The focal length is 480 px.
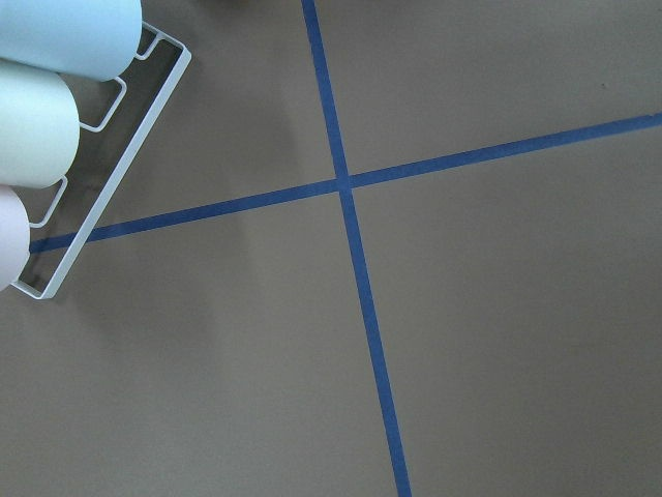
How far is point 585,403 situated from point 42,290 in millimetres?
440

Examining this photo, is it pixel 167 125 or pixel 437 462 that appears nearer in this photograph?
pixel 437 462

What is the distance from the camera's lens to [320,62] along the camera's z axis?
1.277 ft

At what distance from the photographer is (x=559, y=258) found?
37.0cm

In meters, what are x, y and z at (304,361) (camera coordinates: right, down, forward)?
(-0.021, 0.087, 0.380)

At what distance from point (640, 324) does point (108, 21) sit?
42.1 cm

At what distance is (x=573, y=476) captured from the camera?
36.2 centimetres

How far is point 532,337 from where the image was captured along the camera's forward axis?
14.51 inches

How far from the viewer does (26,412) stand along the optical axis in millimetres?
394

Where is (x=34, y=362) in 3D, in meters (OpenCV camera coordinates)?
(-0.245, 0.092, 0.395)

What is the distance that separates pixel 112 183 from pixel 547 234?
34.7 centimetres

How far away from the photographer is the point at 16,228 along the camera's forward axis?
30.0 centimetres

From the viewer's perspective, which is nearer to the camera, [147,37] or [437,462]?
[437,462]

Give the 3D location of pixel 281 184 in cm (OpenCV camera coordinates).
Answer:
(-4.0, -5.4, 38.7)

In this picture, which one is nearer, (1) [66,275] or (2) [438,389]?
(2) [438,389]

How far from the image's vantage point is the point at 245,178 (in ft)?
1.278

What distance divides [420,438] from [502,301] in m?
0.123

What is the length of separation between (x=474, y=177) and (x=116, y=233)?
291mm

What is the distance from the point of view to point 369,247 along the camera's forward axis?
0.380 m

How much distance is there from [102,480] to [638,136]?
1.651 feet

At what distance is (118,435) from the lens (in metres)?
0.388
